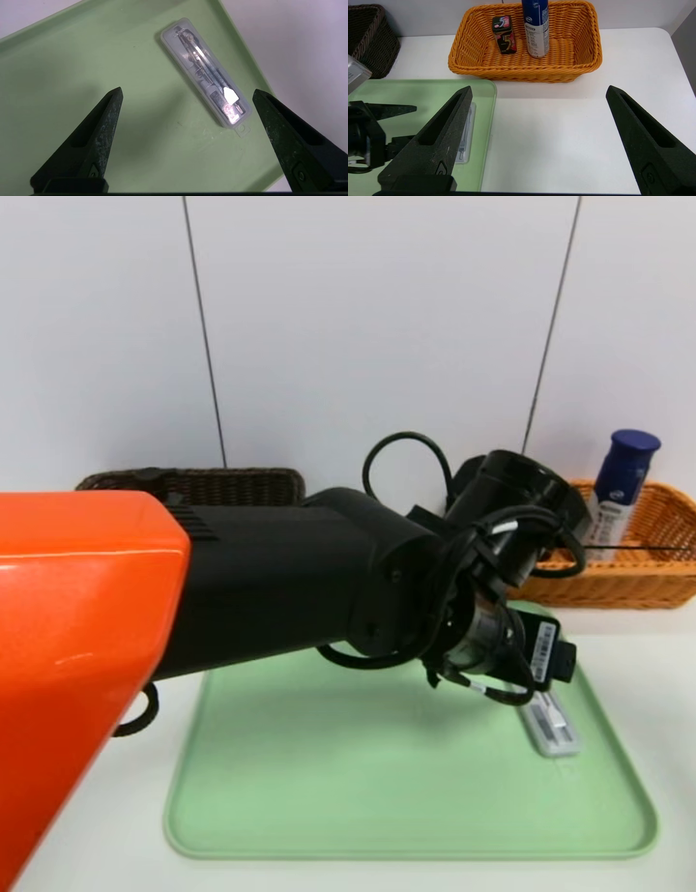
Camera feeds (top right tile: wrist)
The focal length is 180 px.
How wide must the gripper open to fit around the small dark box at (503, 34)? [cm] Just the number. 4.0
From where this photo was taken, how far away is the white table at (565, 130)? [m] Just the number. 0.343
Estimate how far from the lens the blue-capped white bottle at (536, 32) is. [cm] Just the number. 34.7
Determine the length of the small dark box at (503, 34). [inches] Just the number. 3.4
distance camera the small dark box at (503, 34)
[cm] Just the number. 38.2
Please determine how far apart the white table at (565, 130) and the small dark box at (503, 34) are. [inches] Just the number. 9.4
